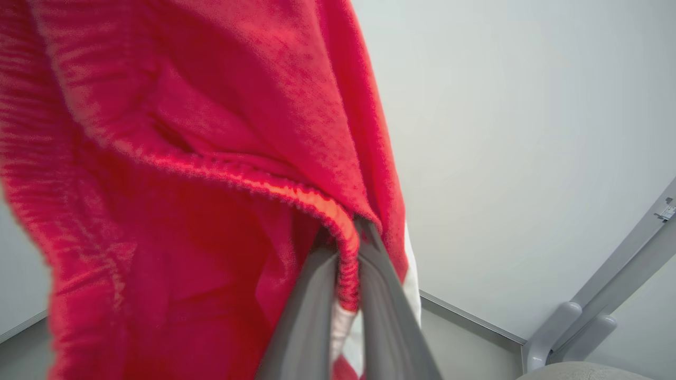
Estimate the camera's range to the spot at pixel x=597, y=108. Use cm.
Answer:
Around 40.0 centimetres.
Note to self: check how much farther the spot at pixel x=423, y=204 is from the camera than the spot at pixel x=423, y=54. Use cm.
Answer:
11.6 centimetres farther.
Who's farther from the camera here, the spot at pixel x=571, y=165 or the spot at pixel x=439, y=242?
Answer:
The spot at pixel x=439, y=242, I'd say.
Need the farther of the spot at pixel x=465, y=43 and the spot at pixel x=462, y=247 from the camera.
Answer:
The spot at pixel x=462, y=247 is farther.
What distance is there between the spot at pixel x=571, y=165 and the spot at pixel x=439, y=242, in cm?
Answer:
Around 29.6 centimetres, point to point.
